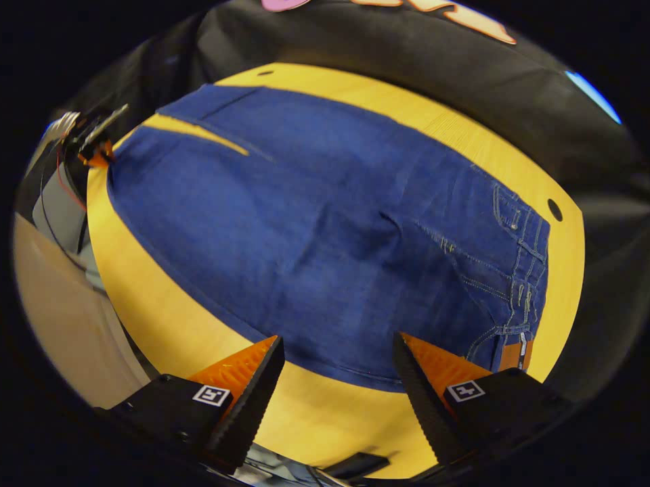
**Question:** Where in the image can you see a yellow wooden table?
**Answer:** [189, 325]

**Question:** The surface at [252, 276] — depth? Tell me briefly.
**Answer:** 0.198 metres.

